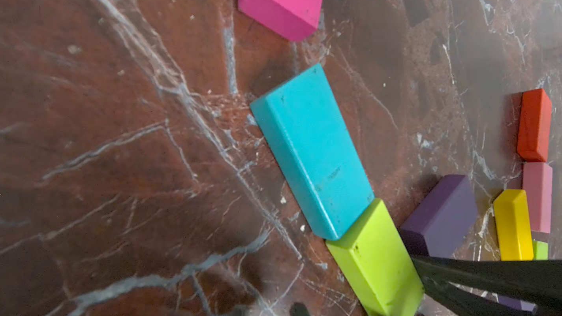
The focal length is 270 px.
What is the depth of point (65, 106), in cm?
7.3
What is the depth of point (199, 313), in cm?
9.2
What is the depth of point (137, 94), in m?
0.082
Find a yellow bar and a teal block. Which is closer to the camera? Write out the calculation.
Yellow bar: pixel (512, 213), depth ≈ 21.2 cm
Teal block: pixel (299, 117), depth ≈ 9.7 cm
Compare the depths: 9.7 < 21.2
Closer to the camera: teal block
